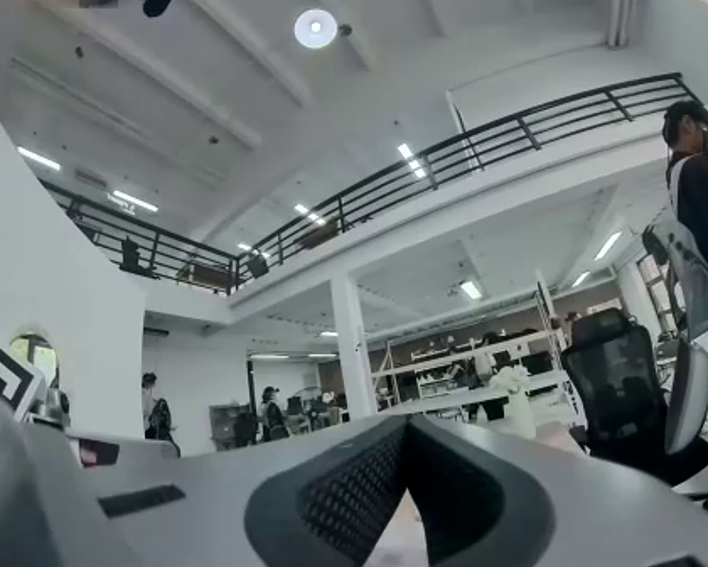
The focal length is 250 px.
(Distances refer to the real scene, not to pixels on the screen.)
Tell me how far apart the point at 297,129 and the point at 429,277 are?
401.7cm

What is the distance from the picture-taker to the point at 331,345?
613.1 centimetres

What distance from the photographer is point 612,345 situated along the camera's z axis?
882 mm

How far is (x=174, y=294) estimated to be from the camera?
12.148 feet

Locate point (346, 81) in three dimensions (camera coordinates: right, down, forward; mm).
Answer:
(-315, -3931, 4331)

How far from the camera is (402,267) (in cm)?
368.3

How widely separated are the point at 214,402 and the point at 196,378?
574 mm

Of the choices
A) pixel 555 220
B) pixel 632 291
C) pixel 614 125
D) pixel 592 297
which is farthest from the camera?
pixel 592 297

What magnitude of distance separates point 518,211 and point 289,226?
336.5cm

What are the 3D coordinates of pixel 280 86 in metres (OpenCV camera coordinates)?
(-1.575, -3.761, 4.318)

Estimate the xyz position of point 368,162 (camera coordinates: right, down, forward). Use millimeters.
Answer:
(262, -2852, 5752)

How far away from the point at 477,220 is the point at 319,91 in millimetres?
4457

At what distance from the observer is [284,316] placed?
16.339ft

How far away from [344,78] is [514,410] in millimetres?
5770

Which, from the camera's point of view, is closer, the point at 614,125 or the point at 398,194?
the point at 614,125

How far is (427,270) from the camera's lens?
12.574ft

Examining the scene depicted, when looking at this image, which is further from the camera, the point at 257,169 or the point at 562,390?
the point at 257,169

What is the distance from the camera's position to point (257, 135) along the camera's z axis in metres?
5.239

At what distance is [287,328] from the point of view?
5376 millimetres

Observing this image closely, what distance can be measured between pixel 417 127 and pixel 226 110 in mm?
3978

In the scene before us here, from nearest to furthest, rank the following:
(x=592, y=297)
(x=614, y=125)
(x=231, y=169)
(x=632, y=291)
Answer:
(x=614, y=125)
(x=632, y=291)
(x=592, y=297)
(x=231, y=169)

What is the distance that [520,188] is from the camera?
2.006 meters
